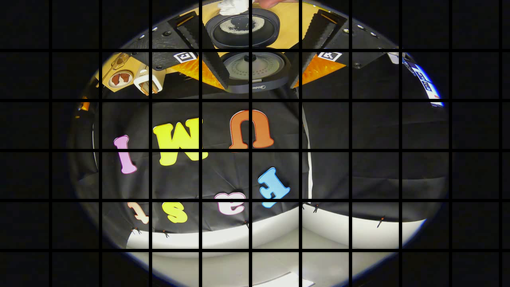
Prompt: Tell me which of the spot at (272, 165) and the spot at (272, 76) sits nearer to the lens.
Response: The spot at (272, 76).

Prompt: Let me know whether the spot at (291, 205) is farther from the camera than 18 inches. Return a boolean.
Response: True

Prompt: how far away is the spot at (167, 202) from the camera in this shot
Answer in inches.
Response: Approximately 24.8 inches.

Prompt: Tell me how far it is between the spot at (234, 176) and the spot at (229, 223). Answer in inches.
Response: Approximately 19.7 inches.

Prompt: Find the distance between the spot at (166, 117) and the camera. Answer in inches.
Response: Approximately 24.0 inches.

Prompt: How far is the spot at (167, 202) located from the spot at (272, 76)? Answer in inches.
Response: Approximately 39.3 inches.

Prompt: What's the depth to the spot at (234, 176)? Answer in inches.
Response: Approximately 32.3 inches.

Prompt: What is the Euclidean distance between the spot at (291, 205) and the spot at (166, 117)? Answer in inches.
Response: Approximately 48.7 inches.

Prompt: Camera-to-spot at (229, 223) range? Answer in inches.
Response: Approximately 32.8 inches.

